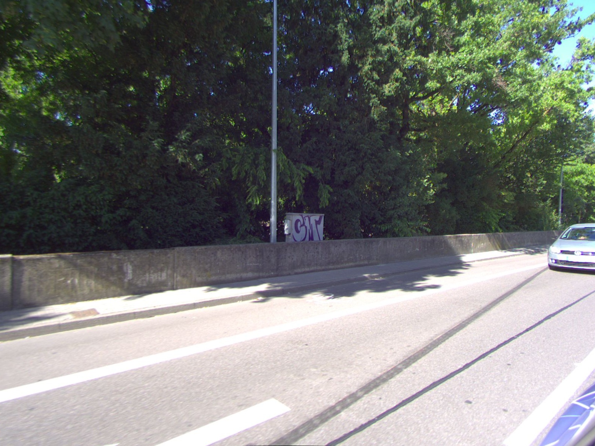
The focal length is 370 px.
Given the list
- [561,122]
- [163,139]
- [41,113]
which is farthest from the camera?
[561,122]

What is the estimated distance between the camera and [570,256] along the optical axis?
11.3m

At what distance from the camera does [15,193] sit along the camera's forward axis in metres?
6.70

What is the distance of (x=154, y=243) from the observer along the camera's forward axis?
8.34m

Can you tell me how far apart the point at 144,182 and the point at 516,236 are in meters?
18.7

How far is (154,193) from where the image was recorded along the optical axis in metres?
8.40

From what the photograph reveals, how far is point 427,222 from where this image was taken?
1565cm

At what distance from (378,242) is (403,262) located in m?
1.21

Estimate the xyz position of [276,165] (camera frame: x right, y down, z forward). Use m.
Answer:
(-0.56, -1.51, 10.05)

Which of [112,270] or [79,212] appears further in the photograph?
[79,212]

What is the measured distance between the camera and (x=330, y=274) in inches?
363

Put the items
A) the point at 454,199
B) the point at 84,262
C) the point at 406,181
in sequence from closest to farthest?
the point at 84,262 < the point at 406,181 < the point at 454,199

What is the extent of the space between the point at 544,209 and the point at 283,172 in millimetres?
23074

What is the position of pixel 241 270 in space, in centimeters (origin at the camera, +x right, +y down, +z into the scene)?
(-124, 100, 813)

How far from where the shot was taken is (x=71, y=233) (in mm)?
7467

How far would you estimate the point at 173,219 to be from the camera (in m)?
8.71

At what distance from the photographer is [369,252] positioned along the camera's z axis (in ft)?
36.6

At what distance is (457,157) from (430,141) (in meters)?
3.54

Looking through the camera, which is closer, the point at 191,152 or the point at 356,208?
the point at 191,152

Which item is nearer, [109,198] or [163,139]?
[109,198]

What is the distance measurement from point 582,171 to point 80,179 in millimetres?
40301

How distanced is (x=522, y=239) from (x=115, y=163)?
20037 millimetres

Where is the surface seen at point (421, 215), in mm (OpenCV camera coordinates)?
(4730, -285, 14240)
